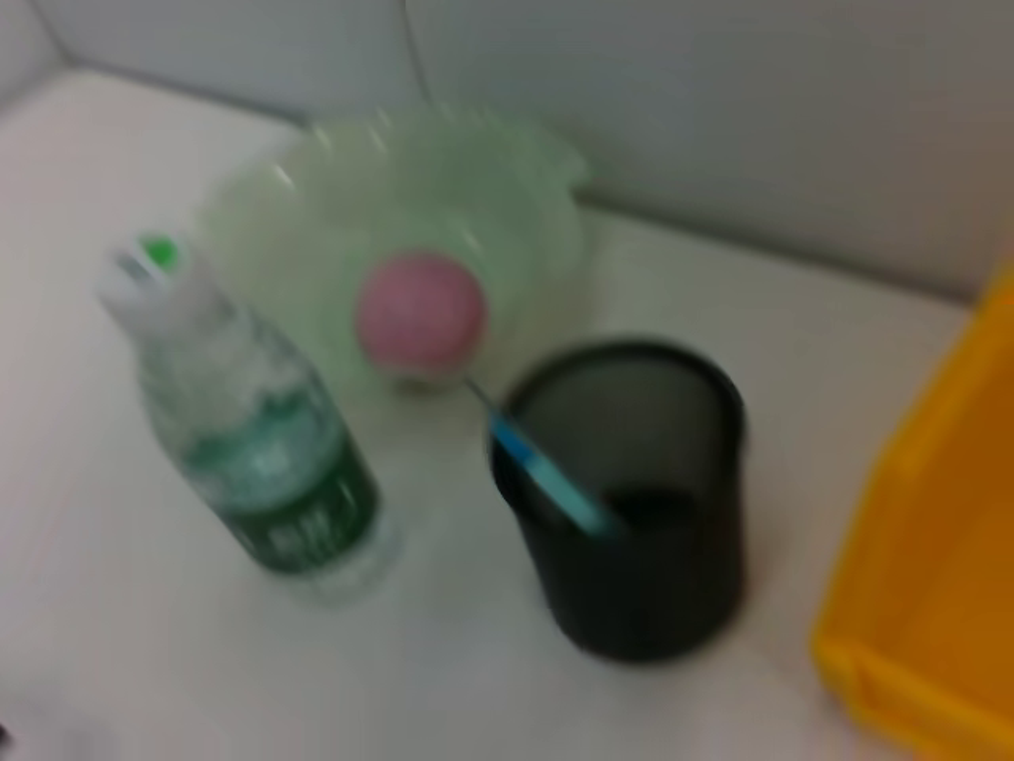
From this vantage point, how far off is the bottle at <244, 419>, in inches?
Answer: The range from the camera to the bottle at <244, 419> is 12.4 inches.
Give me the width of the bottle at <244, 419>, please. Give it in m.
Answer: Width-wise, the bottle at <244, 419> comes in at 0.056 metres.
